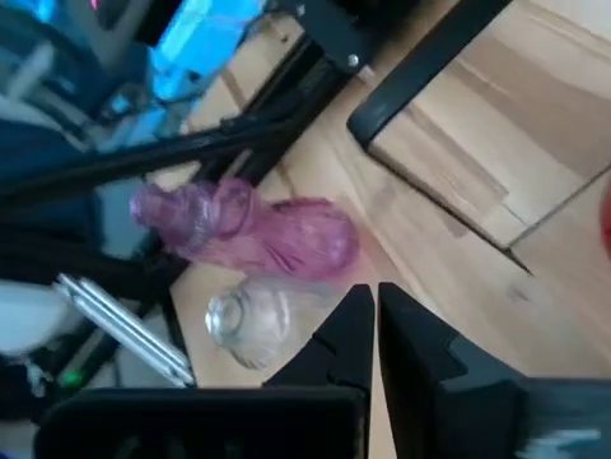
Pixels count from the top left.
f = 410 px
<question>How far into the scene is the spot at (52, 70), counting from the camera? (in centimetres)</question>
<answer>158.0 centimetres</answer>
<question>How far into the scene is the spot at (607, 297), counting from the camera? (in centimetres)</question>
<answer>16.6 centimetres</answer>
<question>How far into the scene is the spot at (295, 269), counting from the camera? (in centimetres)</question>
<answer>28.6 centimetres</answer>
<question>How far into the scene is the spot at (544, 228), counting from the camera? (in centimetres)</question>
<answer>19.0 centimetres</answer>
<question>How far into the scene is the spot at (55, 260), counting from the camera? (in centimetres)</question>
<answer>38.5 centimetres</answer>
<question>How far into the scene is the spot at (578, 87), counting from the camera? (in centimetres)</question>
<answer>23.6 centimetres</answer>
